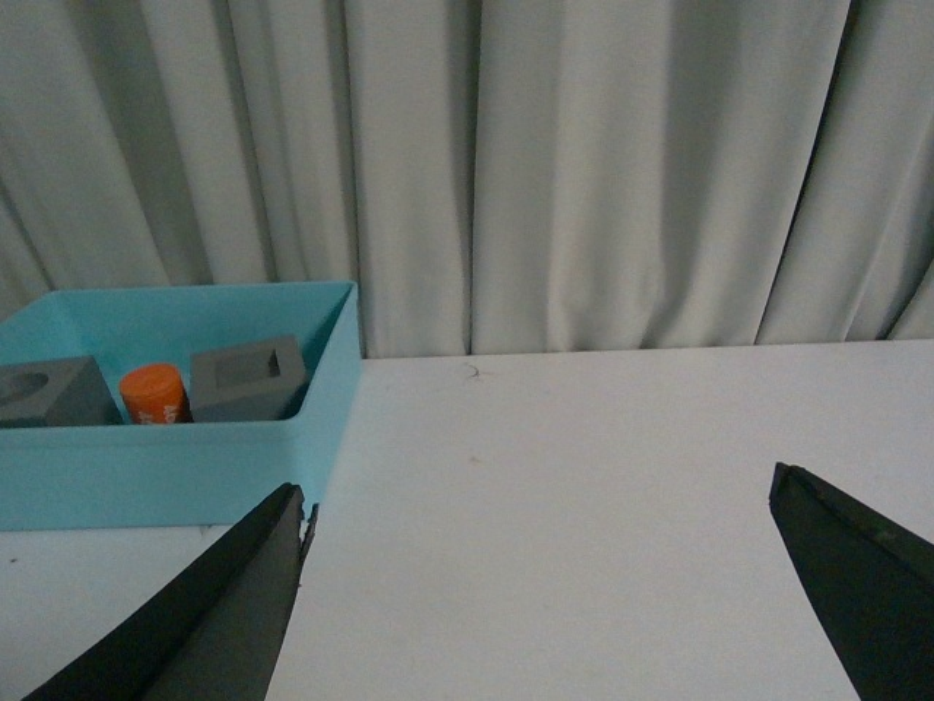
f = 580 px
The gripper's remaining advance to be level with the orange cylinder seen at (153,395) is 11.8 in.
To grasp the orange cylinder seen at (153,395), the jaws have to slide left.
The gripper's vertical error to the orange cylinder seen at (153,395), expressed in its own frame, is 7.2 in down.
